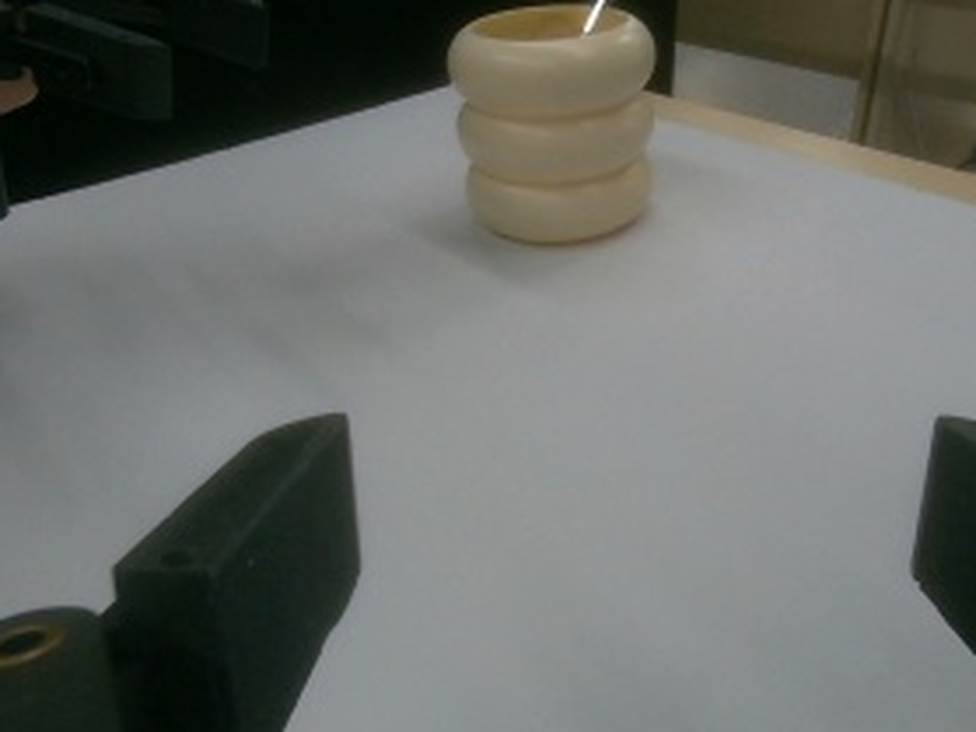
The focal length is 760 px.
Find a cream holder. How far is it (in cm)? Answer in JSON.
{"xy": [547, 78], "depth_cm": 34.6}
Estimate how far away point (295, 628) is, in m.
0.081
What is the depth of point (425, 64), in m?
0.844
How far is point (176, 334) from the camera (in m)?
0.351
